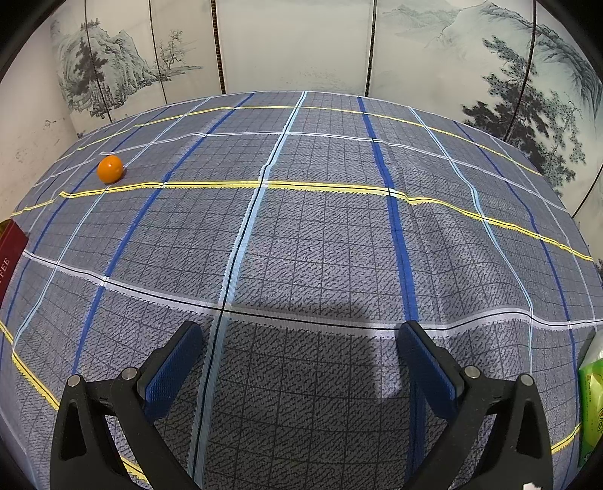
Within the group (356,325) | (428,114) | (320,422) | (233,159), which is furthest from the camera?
(428,114)

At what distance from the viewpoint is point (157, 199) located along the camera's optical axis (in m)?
0.18

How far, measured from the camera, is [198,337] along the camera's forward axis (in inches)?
3.98

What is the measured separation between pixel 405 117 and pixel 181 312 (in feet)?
1.33

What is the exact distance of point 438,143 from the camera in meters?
0.26

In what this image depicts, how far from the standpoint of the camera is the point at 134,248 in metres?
0.14

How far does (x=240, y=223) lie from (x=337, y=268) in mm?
74

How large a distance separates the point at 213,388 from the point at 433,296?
0.431 ft

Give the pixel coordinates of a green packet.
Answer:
[592, 406]

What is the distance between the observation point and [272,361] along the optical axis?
0.10m

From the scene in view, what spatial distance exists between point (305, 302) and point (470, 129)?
501 mm

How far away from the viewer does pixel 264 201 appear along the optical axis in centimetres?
17.0

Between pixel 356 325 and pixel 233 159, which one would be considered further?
pixel 233 159

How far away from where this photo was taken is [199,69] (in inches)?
24.01

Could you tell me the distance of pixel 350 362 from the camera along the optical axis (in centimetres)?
10.1

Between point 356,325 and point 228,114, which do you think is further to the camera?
point 228,114

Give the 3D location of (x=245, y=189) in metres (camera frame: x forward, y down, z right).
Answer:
(0.180, -0.053, -0.045)

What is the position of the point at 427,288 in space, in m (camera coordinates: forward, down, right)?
(0.124, 0.020, 0.077)
